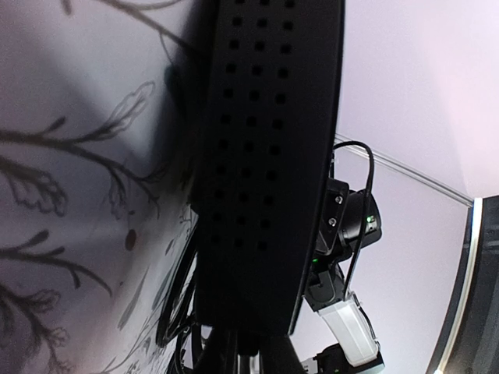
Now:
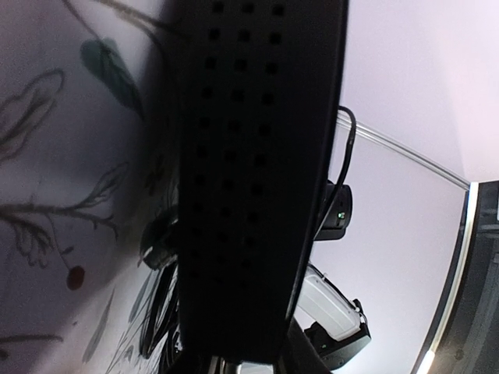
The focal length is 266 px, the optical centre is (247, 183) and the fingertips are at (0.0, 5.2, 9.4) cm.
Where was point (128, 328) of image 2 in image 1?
[150, 315]
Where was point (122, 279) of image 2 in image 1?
[154, 260]
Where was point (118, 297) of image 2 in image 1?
[149, 277]
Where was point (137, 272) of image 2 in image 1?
[164, 259]
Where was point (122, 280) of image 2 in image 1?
[154, 261]
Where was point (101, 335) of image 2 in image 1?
[133, 308]
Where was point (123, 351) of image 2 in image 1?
[144, 339]
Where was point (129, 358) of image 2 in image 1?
[146, 350]
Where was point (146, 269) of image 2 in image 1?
[170, 260]
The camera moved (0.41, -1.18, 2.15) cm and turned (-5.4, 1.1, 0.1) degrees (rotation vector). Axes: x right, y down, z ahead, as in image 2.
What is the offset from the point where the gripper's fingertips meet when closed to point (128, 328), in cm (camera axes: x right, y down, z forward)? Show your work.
Match in image 1: (150, 315)
Lens distortion: too large to triangulate
Depth by eye ≈ 10.9 cm
Right of the camera ≈ -5.9 cm
Down from the camera ≈ 7.2 cm
From the fingertips = (right, down, depth) - fingertips = (-5.9, 7.2, 10.9) - (0.0, 5.2, 9.4) = (-5.9, 2.0, 1.5) cm
Between the fingers? no
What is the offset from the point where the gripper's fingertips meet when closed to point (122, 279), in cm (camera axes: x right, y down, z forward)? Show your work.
Match in image 1: (154, 260)
Lens distortion: too large to triangulate
Depth by eye ≈ 8.4 cm
Right of the camera ≈ -4.5 cm
Down from the camera ≈ 3.5 cm
From the fingertips = (right, down, depth) - fingertips = (-4.5, 3.5, 8.4) - (0.0, 5.2, 9.4) = (-4.5, -1.7, -1.0) cm
Between the fingers? no
